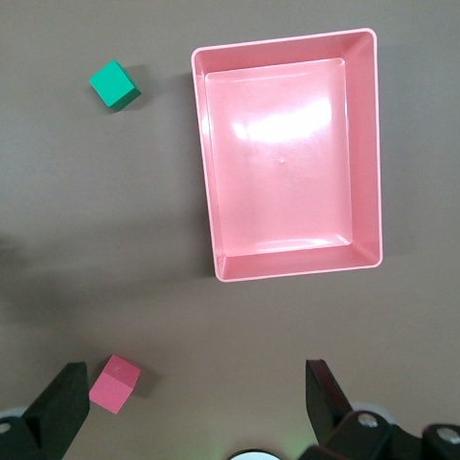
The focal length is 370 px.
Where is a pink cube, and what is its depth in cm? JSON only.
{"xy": [116, 382], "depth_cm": 62.1}
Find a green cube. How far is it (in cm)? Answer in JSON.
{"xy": [116, 88], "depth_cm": 53.5}
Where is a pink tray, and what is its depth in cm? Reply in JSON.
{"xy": [288, 119], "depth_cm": 58.3}
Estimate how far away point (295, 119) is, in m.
0.58
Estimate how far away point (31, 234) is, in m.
0.63
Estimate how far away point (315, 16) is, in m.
0.55
